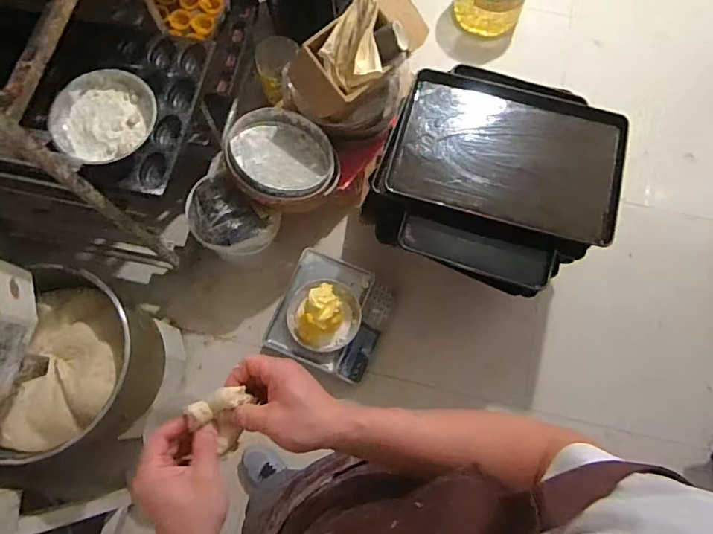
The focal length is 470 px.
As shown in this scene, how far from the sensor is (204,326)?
1.703 meters

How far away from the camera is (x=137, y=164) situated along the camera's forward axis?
1028 mm

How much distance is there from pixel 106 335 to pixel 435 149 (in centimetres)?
96.3

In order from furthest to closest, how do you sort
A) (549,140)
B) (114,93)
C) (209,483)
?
(549,140)
(114,93)
(209,483)

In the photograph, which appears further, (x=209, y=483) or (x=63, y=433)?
(x=63, y=433)

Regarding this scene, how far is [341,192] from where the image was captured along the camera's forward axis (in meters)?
1.613

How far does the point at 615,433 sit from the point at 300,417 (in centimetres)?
148.3

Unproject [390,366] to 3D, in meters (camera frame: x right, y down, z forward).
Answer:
(0.124, 0.365, 1.721)

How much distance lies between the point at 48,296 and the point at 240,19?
3.465ft

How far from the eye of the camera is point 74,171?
930 mm

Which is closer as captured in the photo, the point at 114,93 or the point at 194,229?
the point at 114,93

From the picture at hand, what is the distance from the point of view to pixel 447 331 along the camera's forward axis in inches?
64.15

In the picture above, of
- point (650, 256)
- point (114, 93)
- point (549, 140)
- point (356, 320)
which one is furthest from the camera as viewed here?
point (650, 256)

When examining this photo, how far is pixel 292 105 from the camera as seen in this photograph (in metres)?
1.509

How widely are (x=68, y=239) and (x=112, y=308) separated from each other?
642mm

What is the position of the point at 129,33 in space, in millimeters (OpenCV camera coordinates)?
(-516, -531, 1063)

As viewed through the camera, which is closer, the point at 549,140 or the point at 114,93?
the point at 114,93

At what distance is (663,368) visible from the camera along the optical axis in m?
1.624

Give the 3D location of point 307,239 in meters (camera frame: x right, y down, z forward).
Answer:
(-0.174, -0.100, 1.677)

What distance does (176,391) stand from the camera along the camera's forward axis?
1.451m

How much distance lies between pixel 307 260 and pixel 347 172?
0.324 meters

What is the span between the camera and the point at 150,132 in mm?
1039

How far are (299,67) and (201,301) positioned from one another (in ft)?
2.879
